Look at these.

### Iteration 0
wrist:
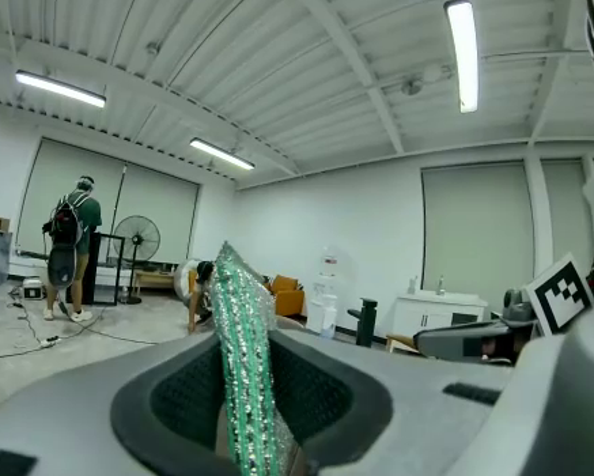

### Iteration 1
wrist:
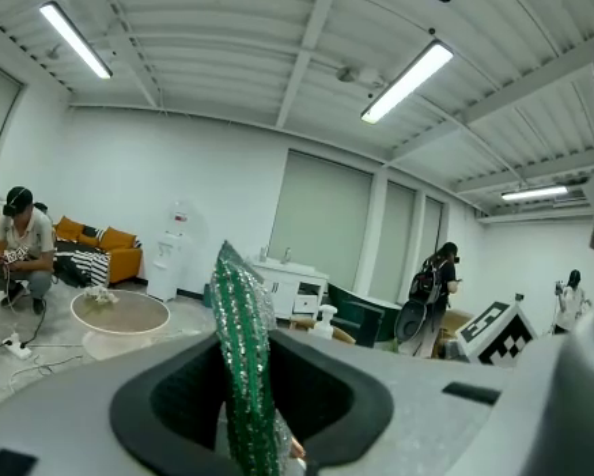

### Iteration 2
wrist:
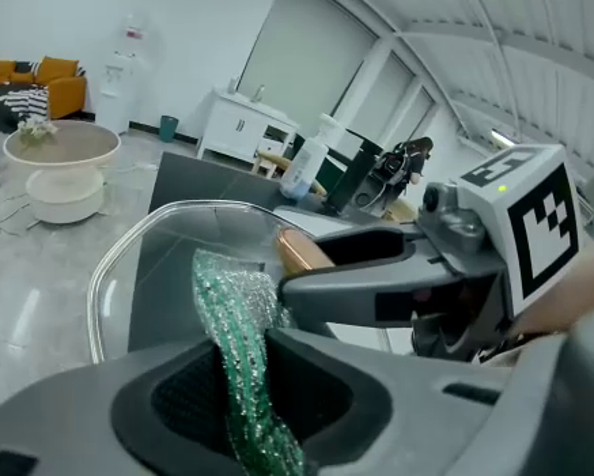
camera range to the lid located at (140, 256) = 14 cm
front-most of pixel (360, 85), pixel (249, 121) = pixel (249, 121)
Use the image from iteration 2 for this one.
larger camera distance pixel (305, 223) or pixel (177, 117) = pixel (177, 117)
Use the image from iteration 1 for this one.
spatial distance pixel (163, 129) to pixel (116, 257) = 202 cm
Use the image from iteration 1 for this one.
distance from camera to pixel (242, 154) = 279 cm
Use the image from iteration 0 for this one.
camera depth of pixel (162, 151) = 333 cm
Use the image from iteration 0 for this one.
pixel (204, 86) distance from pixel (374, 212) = 290 cm
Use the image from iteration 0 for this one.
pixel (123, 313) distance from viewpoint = 200 cm
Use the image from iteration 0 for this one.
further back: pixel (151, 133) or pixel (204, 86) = pixel (151, 133)
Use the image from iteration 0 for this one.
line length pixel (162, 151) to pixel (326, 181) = 331 cm
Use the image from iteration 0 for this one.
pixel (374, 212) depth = 318 cm
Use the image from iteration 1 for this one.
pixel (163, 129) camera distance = 241 cm
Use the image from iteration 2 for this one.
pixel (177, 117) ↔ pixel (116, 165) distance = 118 cm
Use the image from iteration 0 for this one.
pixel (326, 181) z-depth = 370 cm
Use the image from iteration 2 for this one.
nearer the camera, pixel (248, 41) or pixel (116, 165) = pixel (116, 165)
